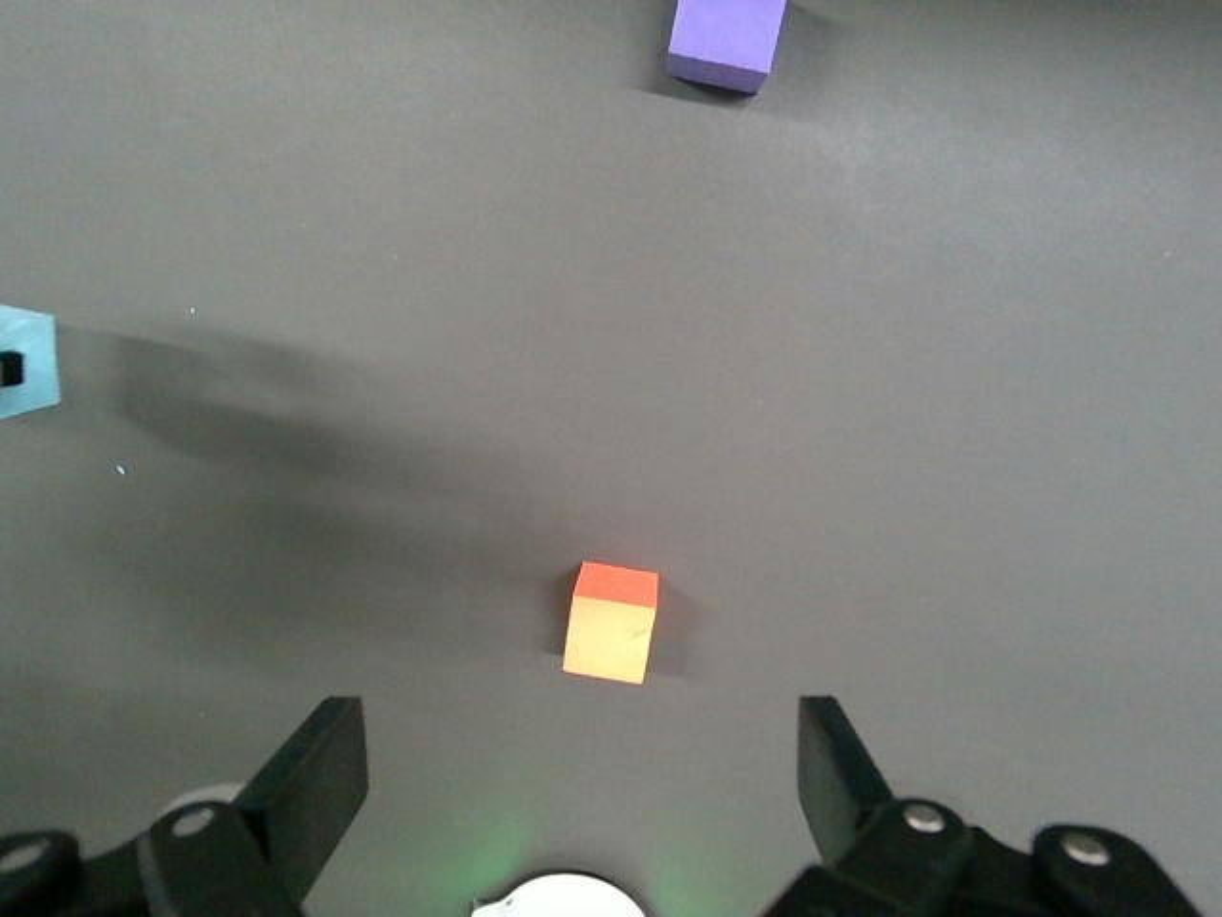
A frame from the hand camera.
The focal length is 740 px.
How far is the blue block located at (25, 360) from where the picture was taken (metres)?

about 0.531 metres

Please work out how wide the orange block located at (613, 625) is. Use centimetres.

about 6.2 centimetres

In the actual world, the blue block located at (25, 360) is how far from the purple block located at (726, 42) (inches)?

about 20.9 inches

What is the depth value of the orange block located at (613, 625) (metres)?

about 0.526 metres

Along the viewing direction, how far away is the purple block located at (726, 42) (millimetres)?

about 425 millimetres

